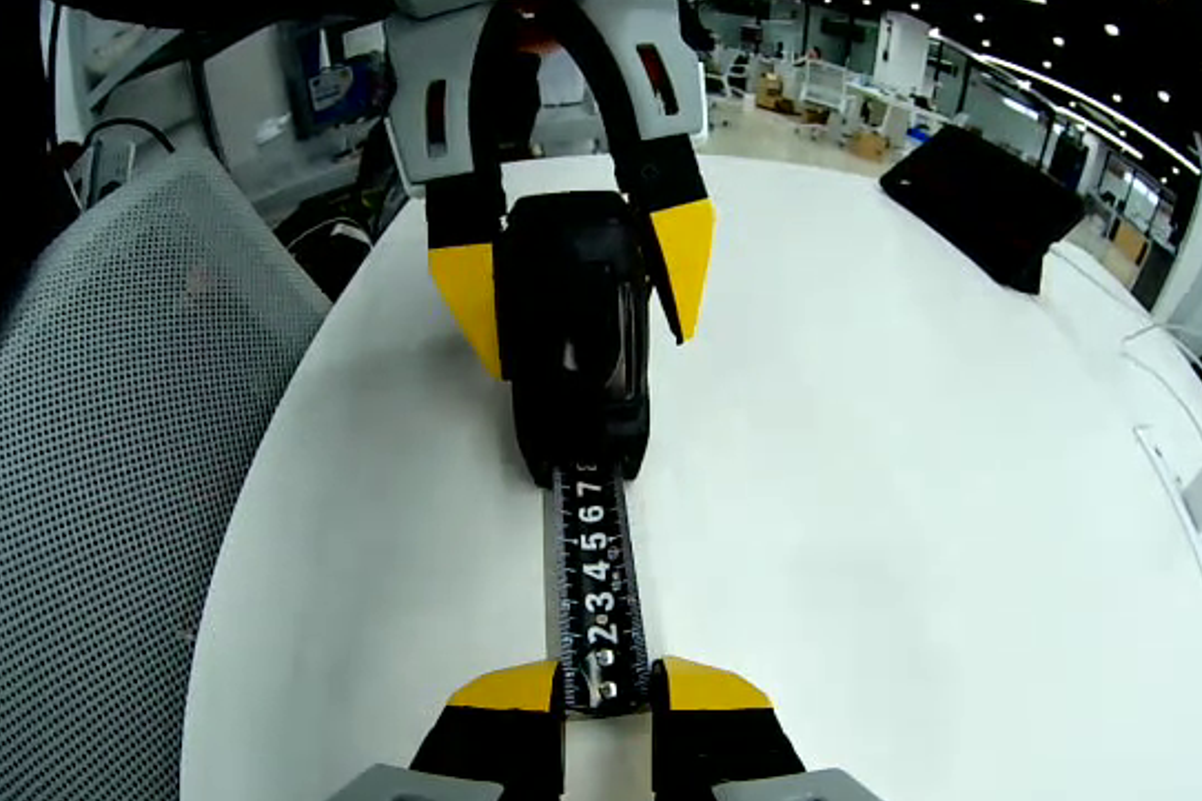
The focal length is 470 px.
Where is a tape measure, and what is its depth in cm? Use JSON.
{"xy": [597, 593], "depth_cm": 12.8}
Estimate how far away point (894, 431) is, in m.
0.19
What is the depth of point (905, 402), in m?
0.20
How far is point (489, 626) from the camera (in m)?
0.14
